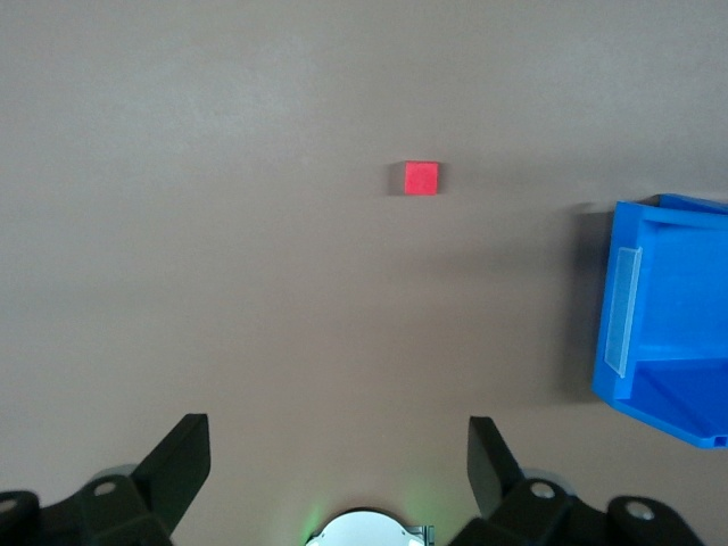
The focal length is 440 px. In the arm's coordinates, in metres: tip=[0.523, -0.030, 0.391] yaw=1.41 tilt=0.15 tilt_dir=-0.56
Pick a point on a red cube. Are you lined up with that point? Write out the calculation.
Red cube: pixel (421, 173)
Spot straight below the gripper: (377, 255)
Error right in the image ≈ 0.052 m
Error up in the image ≈ 0.099 m
Image right, in the arm's axes = (cos(yaw), sin(yaw)) = (cos(1.41), sin(1.41)) = (0.160, 0.987)
Image up, in the arm's axes = (-sin(yaw), cos(yaw)) = (-0.987, 0.160)
Move = error right × image right + error up × image up = 0.052 × (0.160, 0.987) + 0.099 × (-0.987, 0.160) = (-0.089, 0.067) m
Target = tip + move = (0.523, -0.030) + (-0.089, 0.067) = (0.434, 0.037) m
Length of the move = √((-0.089)² + 0.067²) = 0.111 m
Lined up (within 0.02 m)? 0.111 ≥ 0.02, so no
